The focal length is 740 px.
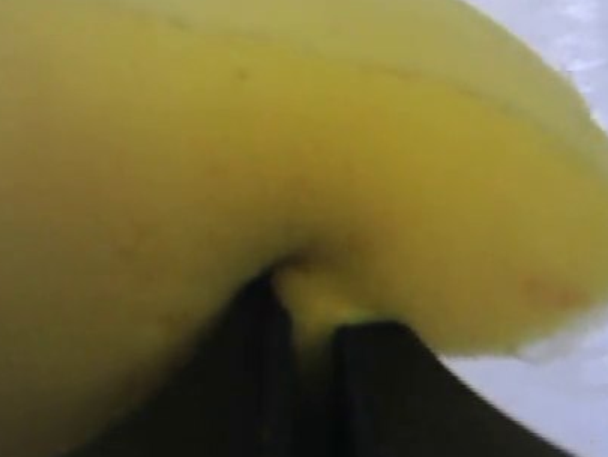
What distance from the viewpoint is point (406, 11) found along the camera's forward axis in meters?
0.124

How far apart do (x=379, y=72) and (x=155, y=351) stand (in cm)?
5.8

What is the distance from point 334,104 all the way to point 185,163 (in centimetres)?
2.6

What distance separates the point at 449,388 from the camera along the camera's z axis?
0.263 feet

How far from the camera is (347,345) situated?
0.089 meters

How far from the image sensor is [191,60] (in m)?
0.114

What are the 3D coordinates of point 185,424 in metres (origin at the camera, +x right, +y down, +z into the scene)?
(-0.011, 0.018, 0.071)

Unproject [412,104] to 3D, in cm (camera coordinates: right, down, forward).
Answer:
(1.8, -2.1, 12.2)

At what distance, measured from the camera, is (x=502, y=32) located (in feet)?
0.431

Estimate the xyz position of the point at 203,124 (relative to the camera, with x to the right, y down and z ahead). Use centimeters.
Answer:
(-1.6, -1.6, 11.4)

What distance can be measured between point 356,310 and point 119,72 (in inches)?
2.03

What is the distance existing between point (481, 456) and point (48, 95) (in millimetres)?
82

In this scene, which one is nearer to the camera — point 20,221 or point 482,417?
point 482,417

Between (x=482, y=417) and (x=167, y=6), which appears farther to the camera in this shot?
(x=167, y=6)

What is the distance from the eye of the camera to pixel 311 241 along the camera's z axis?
0.121 metres

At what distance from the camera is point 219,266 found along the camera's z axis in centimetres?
12.0

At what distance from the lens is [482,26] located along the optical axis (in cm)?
13.0

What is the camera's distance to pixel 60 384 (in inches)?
4.83

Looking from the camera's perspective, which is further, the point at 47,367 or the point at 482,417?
the point at 47,367

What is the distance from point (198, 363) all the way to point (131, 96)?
4.8cm

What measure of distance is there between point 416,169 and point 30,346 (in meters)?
0.068
